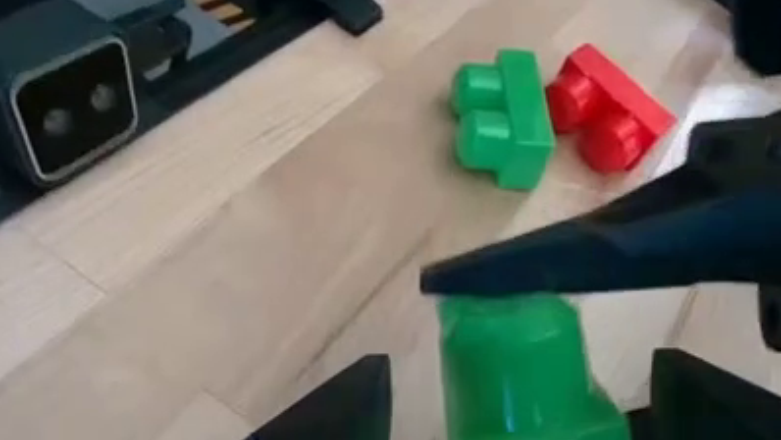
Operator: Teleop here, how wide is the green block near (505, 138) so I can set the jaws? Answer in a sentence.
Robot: The true width of the green block near (505, 138) is 4.1 cm.
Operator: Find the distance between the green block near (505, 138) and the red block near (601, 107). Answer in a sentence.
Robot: Measured point to point, the green block near (505, 138) and the red block near (601, 107) are 7.4 cm apart.
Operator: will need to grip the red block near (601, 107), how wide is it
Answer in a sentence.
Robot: The physical width of the red block near (601, 107) comes out to 4.0 cm.
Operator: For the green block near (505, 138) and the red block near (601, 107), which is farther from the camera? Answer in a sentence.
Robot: In terms of distance to the camera, between the green block near (505, 138) and the red block near (601, 107) the larger belongs to the red block.
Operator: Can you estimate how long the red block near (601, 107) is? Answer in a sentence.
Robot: Measured along its longest side, the red block near (601, 107) is about 6.0 cm.
